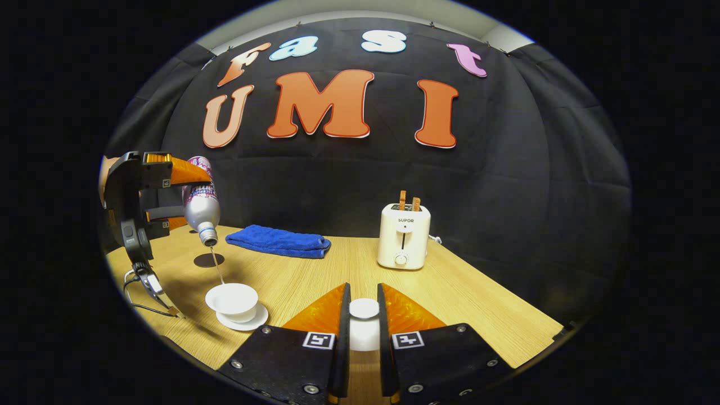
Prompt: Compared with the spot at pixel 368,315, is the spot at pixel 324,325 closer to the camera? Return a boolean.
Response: True

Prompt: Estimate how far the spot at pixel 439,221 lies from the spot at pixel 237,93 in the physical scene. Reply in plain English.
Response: The spot at pixel 237,93 and the spot at pixel 439,221 are 111.3 cm apart.

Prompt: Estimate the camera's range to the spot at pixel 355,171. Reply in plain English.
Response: The spot at pixel 355,171 appears at a camera distance of 63.0 cm.

